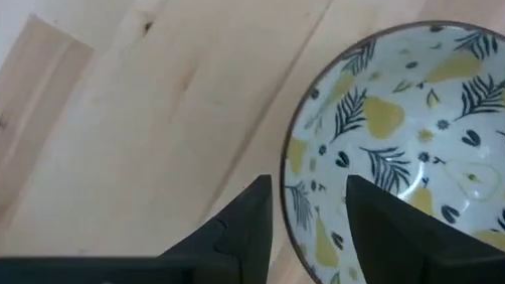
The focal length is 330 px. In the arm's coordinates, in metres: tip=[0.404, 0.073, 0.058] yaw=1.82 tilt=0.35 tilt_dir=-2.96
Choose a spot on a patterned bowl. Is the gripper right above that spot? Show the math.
Patterned bowl: pixel (436, 113)
Where the gripper would land: (302, 175)
Offset right in the picture ~ 0.059 m
Offset up in the picture ~ 0.025 m
Picture right, in the arm's axes = (cos(yaw), sin(yaw)) = (cos(1.82), sin(1.82)) = (-0.247, 0.969)
Picture up, in the arm's axes = (-sin(yaw), cos(yaw)) = (-0.969, -0.247)
Move = offset right * picture right + offset up * picture up = 0.059 * (-0.247, 0.969) + 0.025 * (-0.969, -0.247) = (-0.039, 0.051) m
Target = tip + move = (0.404, 0.073) + (-0.039, 0.051) = (0.365, 0.124) m
Length of the move = sqrt((-0.039)**2 + 0.051**2) = 0.064 m
Lined up (within 0.02 m)? 0.064 >= 0.02, so no
